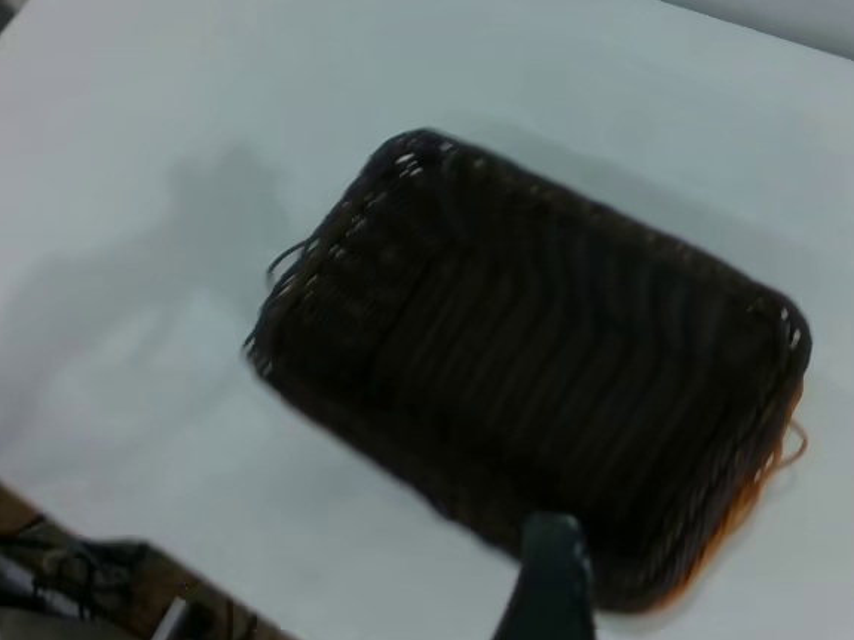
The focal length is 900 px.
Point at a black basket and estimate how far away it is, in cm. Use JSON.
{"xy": [545, 367], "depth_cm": 64.1}
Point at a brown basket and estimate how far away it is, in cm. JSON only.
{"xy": [753, 490], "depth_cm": 51.3}
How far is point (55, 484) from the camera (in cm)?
72.9
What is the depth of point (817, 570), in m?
0.580
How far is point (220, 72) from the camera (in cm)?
85.9
